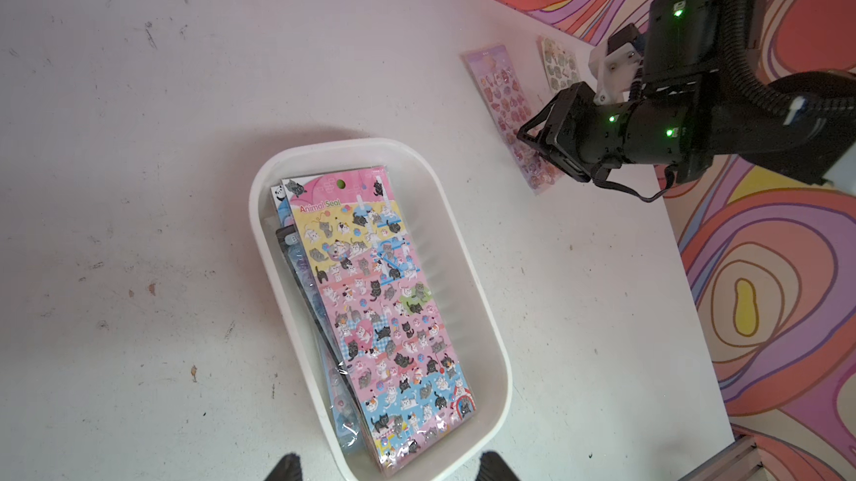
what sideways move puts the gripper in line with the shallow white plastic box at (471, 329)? Right 7.6cm.
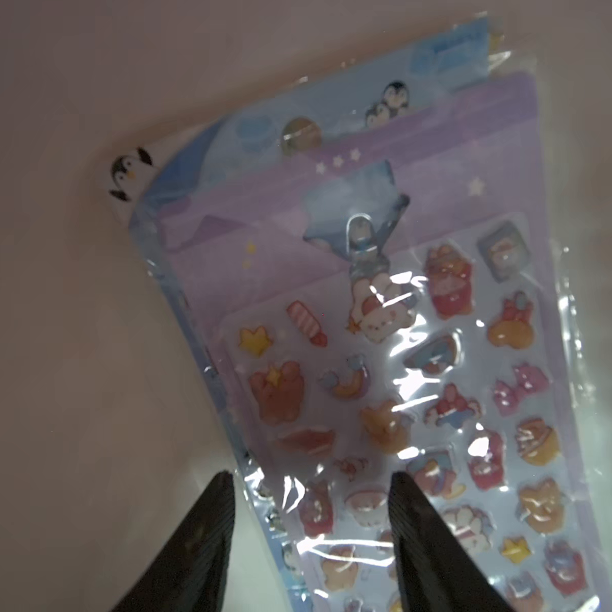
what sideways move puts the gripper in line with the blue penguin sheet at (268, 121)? Left 1.0cm.
